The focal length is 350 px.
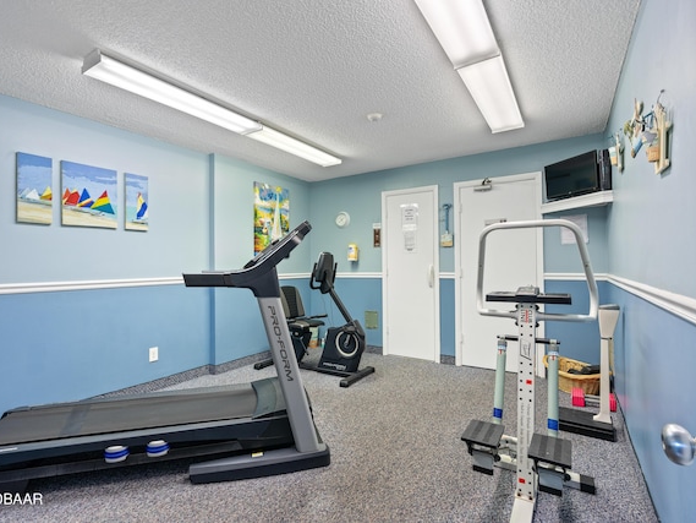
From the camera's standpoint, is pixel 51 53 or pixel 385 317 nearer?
pixel 51 53

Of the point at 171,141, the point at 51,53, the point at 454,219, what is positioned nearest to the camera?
the point at 51,53

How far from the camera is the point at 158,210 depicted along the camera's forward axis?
3436 mm

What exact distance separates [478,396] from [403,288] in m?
1.74

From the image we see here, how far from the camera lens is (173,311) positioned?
138 inches

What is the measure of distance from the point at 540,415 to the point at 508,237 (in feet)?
6.23

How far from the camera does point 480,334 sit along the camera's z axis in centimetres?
408

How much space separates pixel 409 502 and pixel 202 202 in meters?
3.38

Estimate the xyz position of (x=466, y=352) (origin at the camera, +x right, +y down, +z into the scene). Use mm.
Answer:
(1367, 1049, 4157)

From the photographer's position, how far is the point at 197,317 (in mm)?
3751

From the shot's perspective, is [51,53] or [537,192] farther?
[537,192]

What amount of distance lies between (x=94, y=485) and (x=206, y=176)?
117 inches

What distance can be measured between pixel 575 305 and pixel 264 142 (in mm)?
3550

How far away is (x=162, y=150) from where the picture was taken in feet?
11.4

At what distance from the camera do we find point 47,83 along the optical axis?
2.33m

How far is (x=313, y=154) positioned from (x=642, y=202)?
2.92 m

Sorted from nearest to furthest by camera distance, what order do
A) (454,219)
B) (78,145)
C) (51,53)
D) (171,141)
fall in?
(51,53)
(78,145)
(171,141)
(454,219)

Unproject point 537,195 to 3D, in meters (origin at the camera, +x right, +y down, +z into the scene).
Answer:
(2.00, -0.70, 3.82)

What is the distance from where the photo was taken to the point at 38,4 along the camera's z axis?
1649 mm

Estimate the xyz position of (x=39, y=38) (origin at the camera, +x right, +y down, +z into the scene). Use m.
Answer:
(-1.70, -1.23, 1.88)

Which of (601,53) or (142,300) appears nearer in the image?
(601,53)

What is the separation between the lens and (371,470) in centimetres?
201

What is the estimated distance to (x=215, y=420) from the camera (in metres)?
2.08
